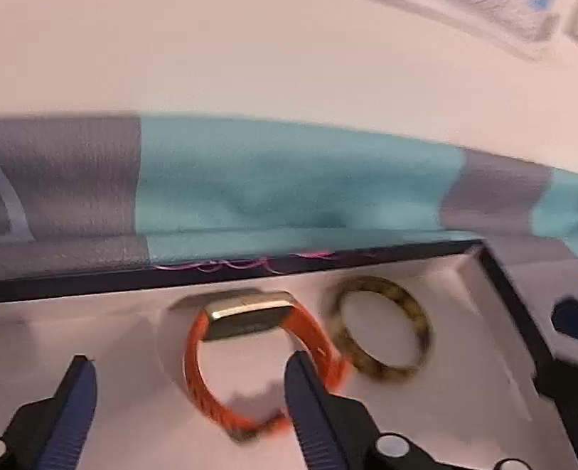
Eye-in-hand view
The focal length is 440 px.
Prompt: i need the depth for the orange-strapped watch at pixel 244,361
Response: 192 mm

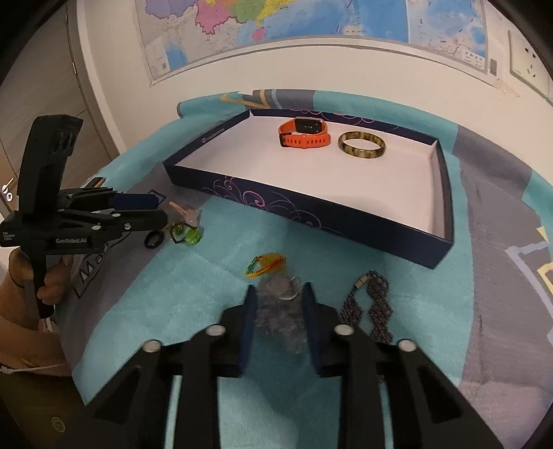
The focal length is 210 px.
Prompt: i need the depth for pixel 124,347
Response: 114 mm

